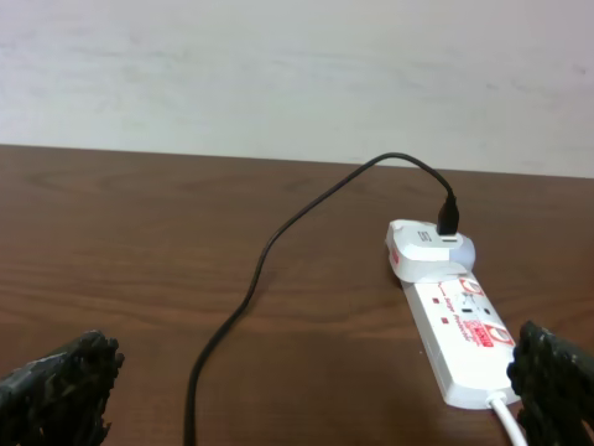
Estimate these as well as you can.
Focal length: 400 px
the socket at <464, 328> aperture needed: 6.5 centimeters
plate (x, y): No plate in view
